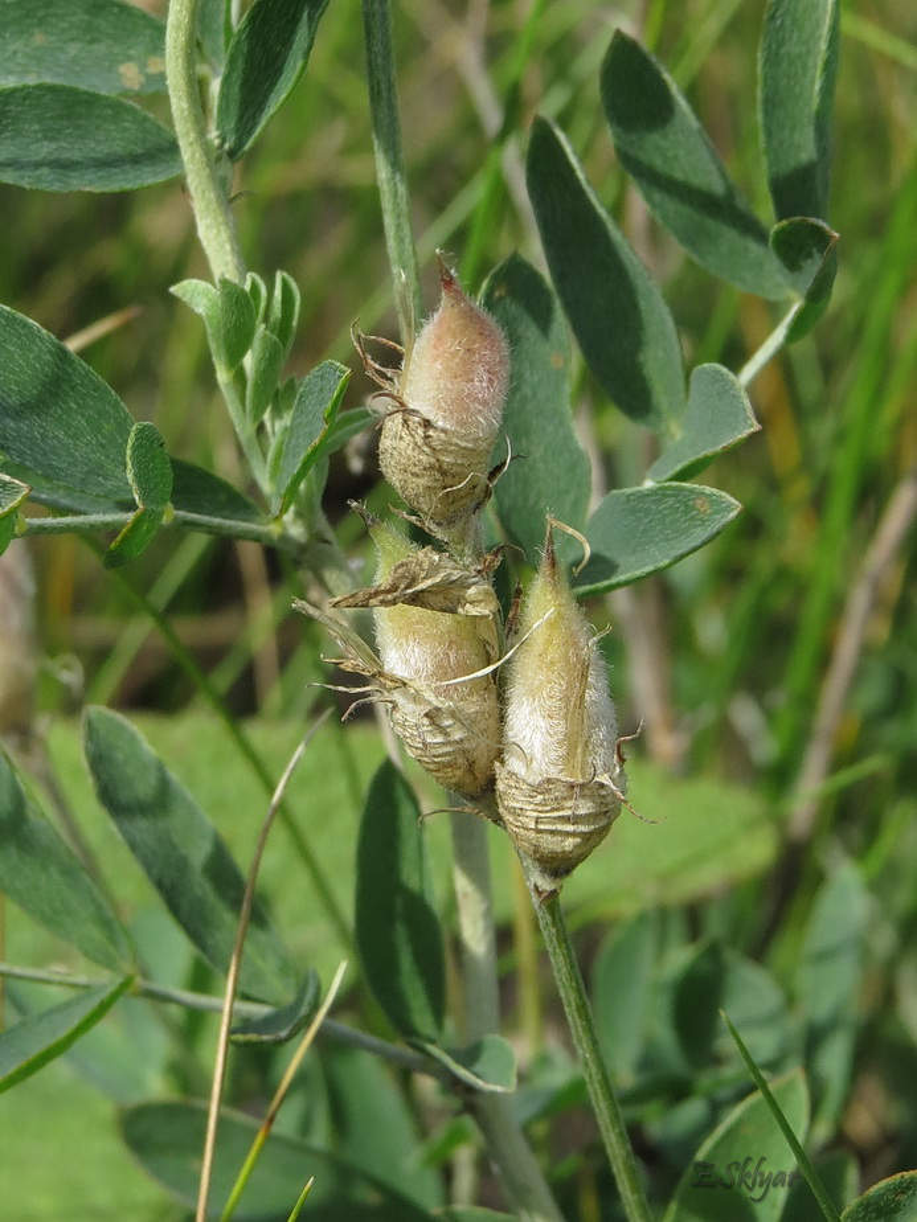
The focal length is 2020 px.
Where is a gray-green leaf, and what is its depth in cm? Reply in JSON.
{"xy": [604, 288], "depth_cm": 13.0}
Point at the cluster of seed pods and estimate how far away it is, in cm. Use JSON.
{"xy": [453, 616], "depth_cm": 10.8}
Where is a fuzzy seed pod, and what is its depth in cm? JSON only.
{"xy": [557, 734], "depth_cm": 10.5}
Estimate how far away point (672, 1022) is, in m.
0.170
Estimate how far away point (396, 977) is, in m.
0.132
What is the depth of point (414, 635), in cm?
10.8
